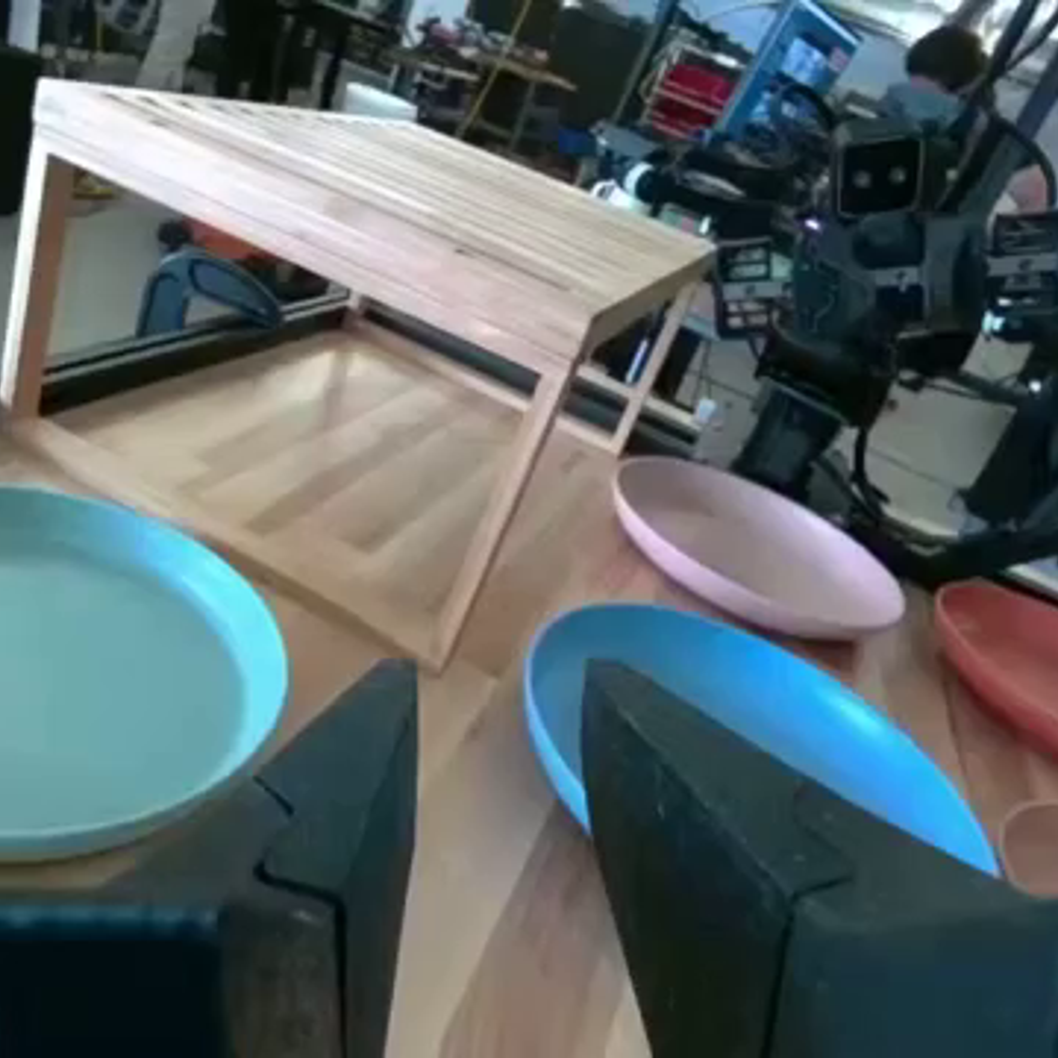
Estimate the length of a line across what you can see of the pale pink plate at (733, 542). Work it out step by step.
True span ≈ 18.9 cm
Edge pixels: (616, 485), (892, 623)
Span in the image = √((892 − 616)² + (623 − 485)²) = 309 px
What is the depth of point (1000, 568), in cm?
67.6
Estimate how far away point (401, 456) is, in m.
0.605
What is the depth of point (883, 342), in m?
0.646
